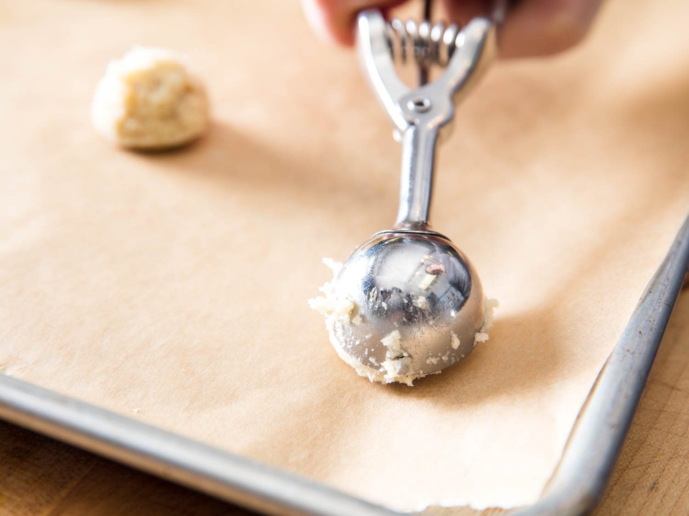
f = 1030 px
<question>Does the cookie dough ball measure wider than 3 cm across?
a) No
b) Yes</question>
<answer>b) Yes</answer>
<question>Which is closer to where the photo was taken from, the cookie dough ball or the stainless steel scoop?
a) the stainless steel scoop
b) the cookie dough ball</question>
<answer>a) the stainless steel scoop</answer>
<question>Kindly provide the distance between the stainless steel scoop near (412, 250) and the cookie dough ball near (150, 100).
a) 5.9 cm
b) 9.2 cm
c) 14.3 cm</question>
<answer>c) 14.3 cm</answer>
